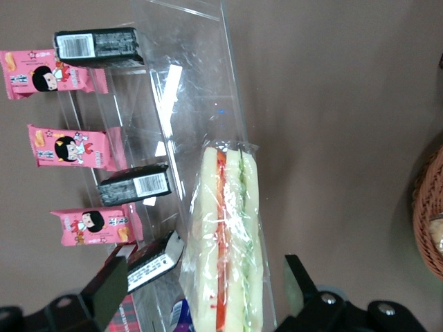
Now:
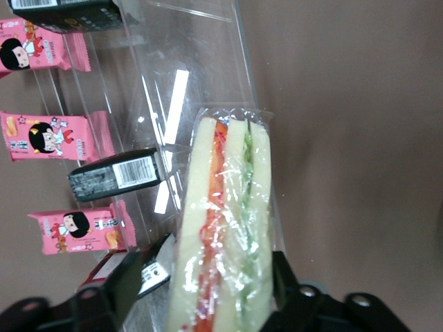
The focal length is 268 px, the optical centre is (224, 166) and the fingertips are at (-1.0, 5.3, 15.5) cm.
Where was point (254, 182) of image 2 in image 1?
[247, 197]
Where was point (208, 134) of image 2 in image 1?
[212, 161]
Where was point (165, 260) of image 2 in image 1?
[171, 252]
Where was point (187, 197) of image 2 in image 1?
[200, 209]
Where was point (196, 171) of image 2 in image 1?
[206, 190]
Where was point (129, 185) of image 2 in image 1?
[145, 194]
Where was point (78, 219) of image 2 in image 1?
[95, 217]
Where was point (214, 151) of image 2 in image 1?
[218, 175]
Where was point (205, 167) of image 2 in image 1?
[212, 188]
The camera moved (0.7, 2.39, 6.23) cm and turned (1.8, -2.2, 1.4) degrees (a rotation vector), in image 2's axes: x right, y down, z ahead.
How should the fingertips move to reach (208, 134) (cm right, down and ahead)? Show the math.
Match in image 1: (212, 161)
Lens distortion: small
With the camera's turn undone = (212, 161) rotated by (-1.8, 2.2, -1.4) degrees = (222, 170)
Disparity in y = 170 − 134 = 36 px
Pixels from centre = 170 − 166 = 4 px
Depth = (focal length × move down − pixels from centre × move ahead) / disparity = (268 × 2.39 − 4 × 6.23) / 36 = (640.52 − 24.92) / 36 = 615.6 / 36 = 17.1 cm
Right of the camera = (x − centre x) × depth / focal length = (208 − 224) × 17.1 / 268 = -1.0 cm
Down from the camera = (y − centre y) × depth / focal length = (134 − 166) × 17.1 / 268 = -2.0 cm
Offset = (right, down, depth) − fingertips = (-1.0, -2.0, 17.1) − (-1.0, 5.3, 15.5) = (0.0, -7.3, 1.6) cm
Would the fingertips close on that exact spot? no
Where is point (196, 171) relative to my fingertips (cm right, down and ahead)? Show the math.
Match in image 1: (206, 190)
Lens distortion: small
With the camera's turn undone = (206, 190) rotated by (-1.8, 2.2, -1.4) degrees = (217, 199)
Disparity in y = 199 − 171 = 28 px
Pixels from centre = 199 − 166 = 33 px
Depth = (focal length × move down − pixels from centre × move ahead) / disparity = (268 × 2.39 − 33 × 6.23) / 28 = (640.52 − 205.59) / 28 = 434.93 / 28 = 15.5 cm
Right of the camera = (x − centre x) × depth / focal length = (196 − 224) × 15.5 / 268 = -1.6 cm
Down from the camera = (y − centre y) × depth / focal length = (171 − 166) × 15.5 / 268 = 0.3 cm
Offset = (right, down, depth) − fingertips = (-1.6, 0.3, 15.5) − (-1.0, 5.3, 15.5) = (-0.6, -5.0, 0.0) cm
Would the fingertips close on that exact spot? no
